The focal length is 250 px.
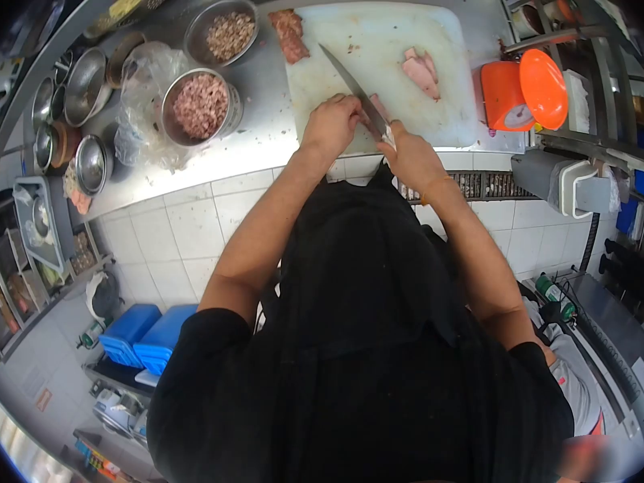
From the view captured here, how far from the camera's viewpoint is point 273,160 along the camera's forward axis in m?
0.51

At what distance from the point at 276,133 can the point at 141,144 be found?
12.90 inches

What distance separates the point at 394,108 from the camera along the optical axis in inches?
16.85

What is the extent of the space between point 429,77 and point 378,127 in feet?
0.54

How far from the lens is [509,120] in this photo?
1.287 feet

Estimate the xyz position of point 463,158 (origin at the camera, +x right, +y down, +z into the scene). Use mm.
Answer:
(865, -514, 1276)

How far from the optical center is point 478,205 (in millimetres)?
1383

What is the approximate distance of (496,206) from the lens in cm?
138.8

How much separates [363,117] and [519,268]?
1.91 m

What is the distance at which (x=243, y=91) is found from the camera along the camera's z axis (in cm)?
44.0

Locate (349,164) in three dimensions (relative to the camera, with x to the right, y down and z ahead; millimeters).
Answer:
(152, -425, 1325)

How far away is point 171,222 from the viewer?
4.822 feet

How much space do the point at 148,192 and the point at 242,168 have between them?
0.963 ft

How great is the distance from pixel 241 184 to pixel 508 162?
1.71m

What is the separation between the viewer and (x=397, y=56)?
1.236 ft

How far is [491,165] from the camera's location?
1.26 meters

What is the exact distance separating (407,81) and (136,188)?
2.359ft

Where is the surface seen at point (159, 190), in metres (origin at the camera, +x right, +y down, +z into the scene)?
(-0.427, -0.135, 0.538)
